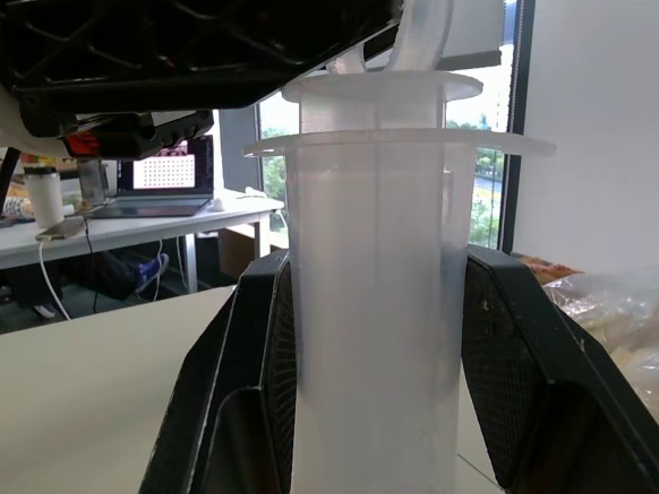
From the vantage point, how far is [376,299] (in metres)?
0.078

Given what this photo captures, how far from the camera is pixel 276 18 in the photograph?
66 mm

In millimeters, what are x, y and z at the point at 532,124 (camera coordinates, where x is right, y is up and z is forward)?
(396, 239, 877)

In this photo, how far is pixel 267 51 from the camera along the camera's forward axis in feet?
0.221

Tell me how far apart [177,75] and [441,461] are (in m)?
0.089

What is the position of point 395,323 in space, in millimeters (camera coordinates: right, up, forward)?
(12, -14, 79)

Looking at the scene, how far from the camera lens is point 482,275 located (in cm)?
7.8

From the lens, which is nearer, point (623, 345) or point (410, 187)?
point (410, 187)

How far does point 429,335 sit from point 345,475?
35mm

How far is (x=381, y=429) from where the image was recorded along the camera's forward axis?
0.086 metres

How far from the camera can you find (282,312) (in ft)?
0.254

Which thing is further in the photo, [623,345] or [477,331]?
[623,345]

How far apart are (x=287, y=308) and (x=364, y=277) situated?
1.6 cm

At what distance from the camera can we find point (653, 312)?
39.4 centimetres

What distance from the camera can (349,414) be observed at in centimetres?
8.6

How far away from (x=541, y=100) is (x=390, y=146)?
917mm

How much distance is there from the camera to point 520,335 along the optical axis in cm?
6.3

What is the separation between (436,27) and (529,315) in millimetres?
49

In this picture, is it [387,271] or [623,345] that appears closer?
[387,271]

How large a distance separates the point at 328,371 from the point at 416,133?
0.046 metres

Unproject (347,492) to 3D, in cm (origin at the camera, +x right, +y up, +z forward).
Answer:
(0.4, -5.0, 9.0)
